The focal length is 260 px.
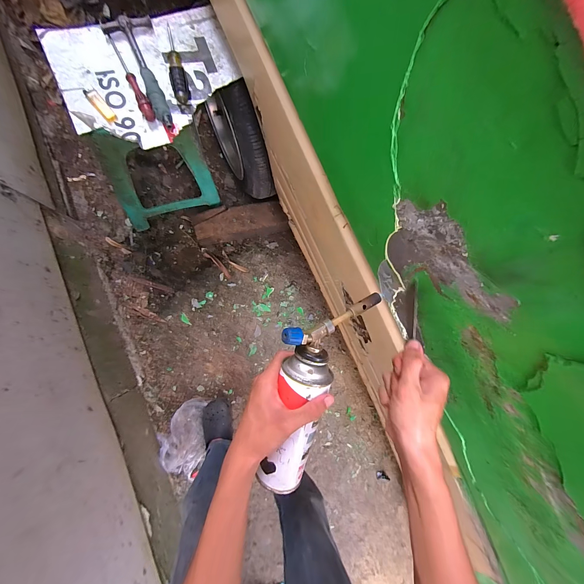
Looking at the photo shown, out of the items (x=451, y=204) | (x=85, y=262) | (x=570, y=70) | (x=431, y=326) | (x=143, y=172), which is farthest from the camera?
(x=143, y=172)

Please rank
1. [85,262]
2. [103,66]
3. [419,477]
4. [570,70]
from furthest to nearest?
[85,262]
[103,66]
[419,477]
[570,70]

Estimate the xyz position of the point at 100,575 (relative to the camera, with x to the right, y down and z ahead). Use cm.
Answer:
(-37.3, 55.3, 51.6)

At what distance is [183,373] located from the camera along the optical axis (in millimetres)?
978

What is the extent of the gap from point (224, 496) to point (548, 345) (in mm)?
338

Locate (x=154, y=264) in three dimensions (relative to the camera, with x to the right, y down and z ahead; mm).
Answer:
(-519, -103, 996)

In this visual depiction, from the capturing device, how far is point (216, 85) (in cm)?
60.8

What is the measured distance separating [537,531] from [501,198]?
1.384 feet

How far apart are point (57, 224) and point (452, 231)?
1.023 metres

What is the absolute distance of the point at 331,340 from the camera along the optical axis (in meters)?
1.080

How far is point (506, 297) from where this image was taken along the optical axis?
24.1 centimetres

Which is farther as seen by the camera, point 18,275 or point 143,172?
point 143,172

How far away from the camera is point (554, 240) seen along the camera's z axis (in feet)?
0.617

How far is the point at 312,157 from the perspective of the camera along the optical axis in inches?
17.31

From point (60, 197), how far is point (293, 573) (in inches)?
47.20

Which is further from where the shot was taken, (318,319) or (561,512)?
(318,319)

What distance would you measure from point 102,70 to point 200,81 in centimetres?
20.1

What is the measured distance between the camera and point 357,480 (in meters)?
1.042

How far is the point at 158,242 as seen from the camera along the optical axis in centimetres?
100.3

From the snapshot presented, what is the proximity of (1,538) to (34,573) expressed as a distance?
0.261ft

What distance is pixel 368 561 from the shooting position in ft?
3.323

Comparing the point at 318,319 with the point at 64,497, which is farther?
the point at 318,319

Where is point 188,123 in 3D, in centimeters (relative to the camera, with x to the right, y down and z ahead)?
(-23.5, -38.5, 60.3)
